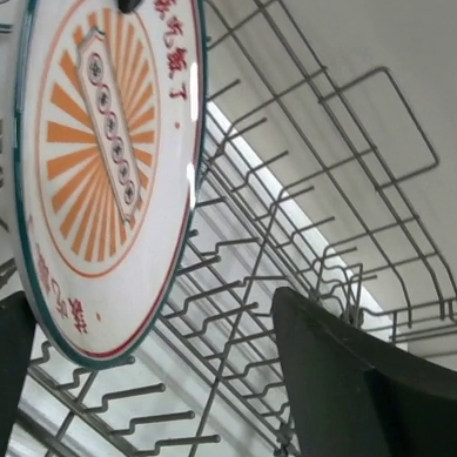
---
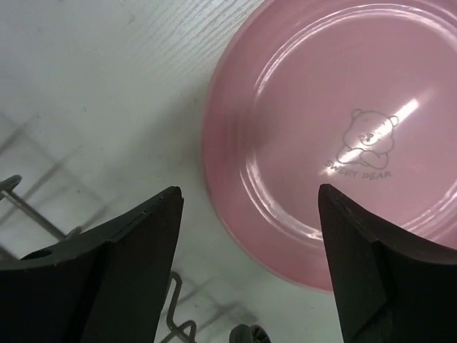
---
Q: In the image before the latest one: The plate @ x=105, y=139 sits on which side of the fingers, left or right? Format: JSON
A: {"value": "left"}
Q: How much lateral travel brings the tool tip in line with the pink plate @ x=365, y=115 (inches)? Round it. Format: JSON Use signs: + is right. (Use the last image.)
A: {"right_in": 3}
